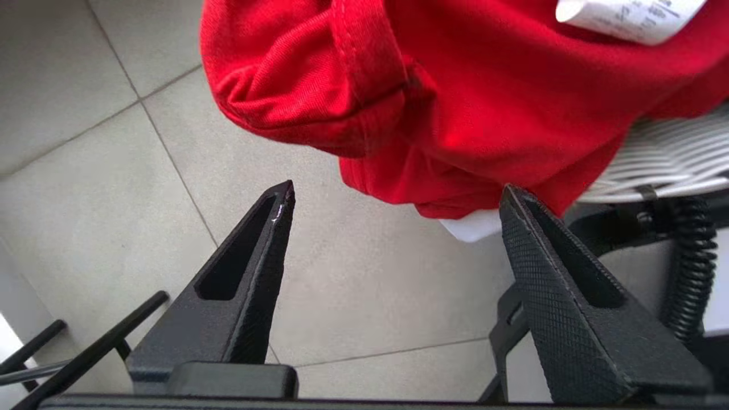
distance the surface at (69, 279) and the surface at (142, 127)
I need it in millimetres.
477 millimetres

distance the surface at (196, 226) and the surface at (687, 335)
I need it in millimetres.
731 millimetres

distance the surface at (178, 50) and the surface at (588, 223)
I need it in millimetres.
638 millimetres

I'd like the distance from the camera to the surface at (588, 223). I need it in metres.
0.337 metres

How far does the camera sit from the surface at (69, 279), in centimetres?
87.7 centimetres

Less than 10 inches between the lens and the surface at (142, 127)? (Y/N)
N

